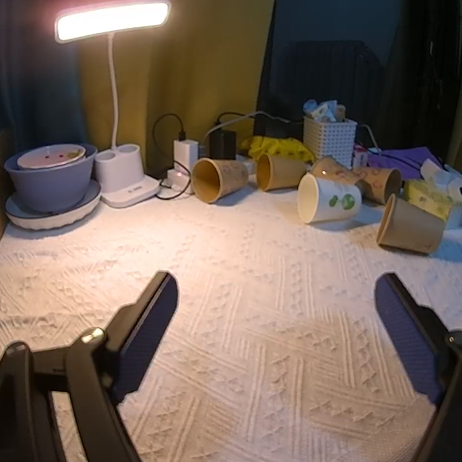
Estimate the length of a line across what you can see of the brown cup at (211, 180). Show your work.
Physical size ≈ 9.5 cm
Edges: (191, 179), (247, 183)
Apparent size = √((247 - 191)² + (183 - 179)²) = 56 px
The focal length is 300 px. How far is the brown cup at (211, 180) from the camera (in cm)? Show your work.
Depth = focal length × physical size / apparent size = 300 × 9.5 / 56 = 50.9 cm
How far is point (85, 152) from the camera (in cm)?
40.0
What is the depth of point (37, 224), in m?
0.31
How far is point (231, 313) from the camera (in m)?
0.27
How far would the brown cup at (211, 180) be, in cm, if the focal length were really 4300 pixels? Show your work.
Depth = focal length × physical size / apparent size = 4300 × 9.5 / 56 = 729.5 cm
